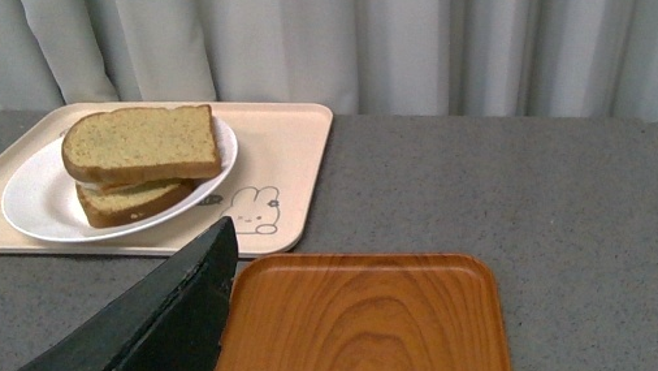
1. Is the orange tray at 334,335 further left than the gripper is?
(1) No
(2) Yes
2
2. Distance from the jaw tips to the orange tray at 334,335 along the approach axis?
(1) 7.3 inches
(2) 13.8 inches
1
